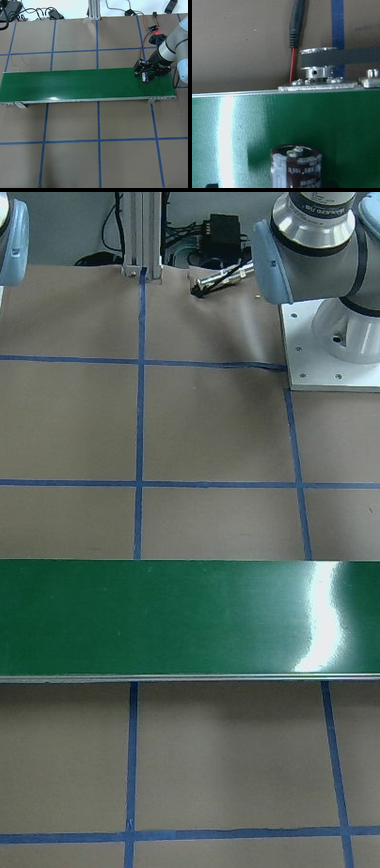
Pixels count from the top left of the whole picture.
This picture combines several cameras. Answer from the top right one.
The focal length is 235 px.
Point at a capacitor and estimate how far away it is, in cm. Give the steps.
Position in the image: (295, 187)
Edge pixels: (270, 186), (321, 186)
Span in the image = 321 − 270 = 51 px
Physical span ≈ 3.0 cm
Depth = focal length × physical span ÷ span in the image = 235 × 3.0 ÷ 51 = 13.8 cm
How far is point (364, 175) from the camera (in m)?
0.15
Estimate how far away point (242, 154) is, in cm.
17.1
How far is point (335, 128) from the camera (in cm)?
14.9
